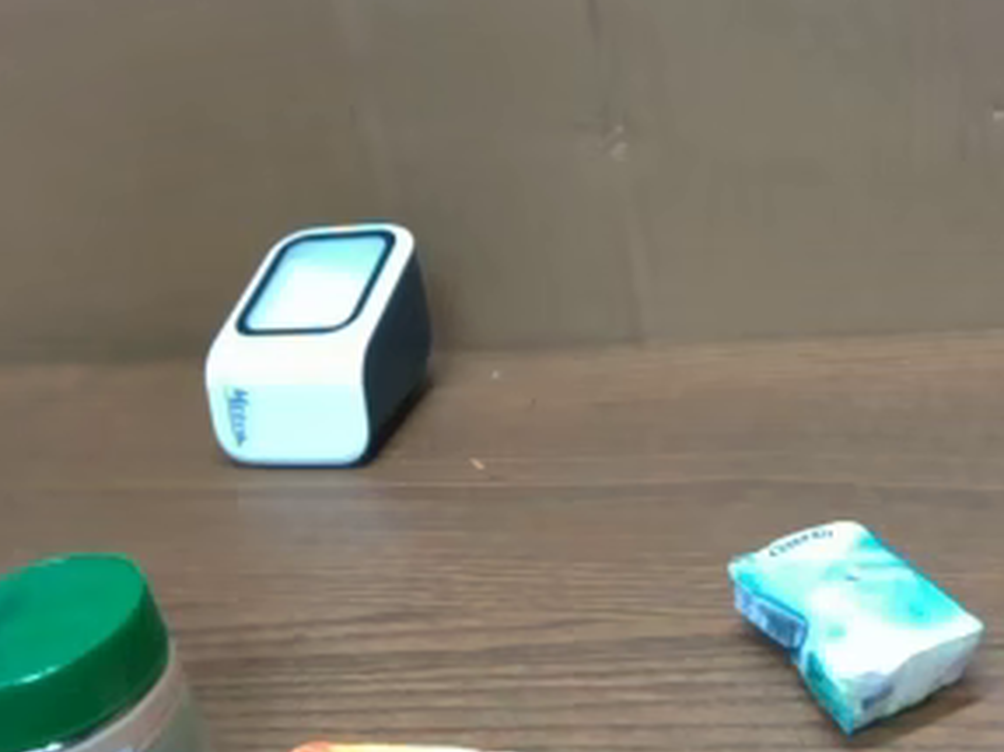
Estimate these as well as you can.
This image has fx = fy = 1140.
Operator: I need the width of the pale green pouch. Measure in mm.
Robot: Something like 71 mm.
